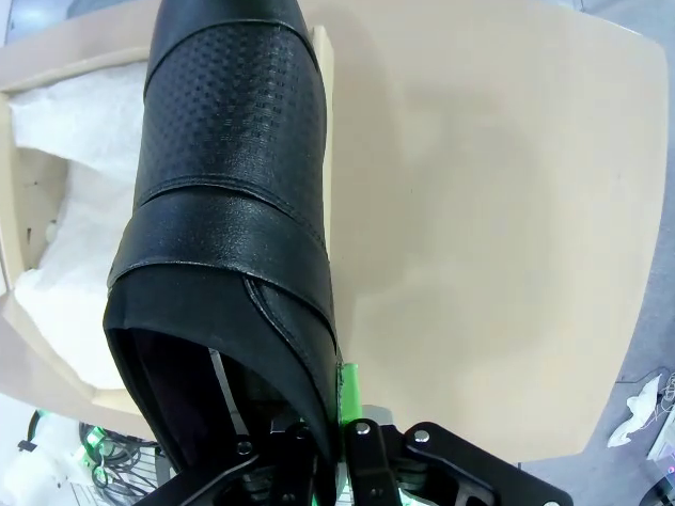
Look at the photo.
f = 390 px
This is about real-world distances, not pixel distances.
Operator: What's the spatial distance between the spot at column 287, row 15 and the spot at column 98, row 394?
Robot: 58.2 centimetres
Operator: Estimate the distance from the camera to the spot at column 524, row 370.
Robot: 42.5 centimetres
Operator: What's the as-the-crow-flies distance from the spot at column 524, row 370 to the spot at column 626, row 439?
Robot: 178.3 centimetres
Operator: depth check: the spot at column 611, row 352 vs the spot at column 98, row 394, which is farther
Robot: the spot at column 98, row 394
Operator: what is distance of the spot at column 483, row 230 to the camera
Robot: 38.2 centimetres
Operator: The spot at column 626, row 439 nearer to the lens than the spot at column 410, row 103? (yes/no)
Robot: no
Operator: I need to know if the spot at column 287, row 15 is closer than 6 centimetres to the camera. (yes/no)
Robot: no
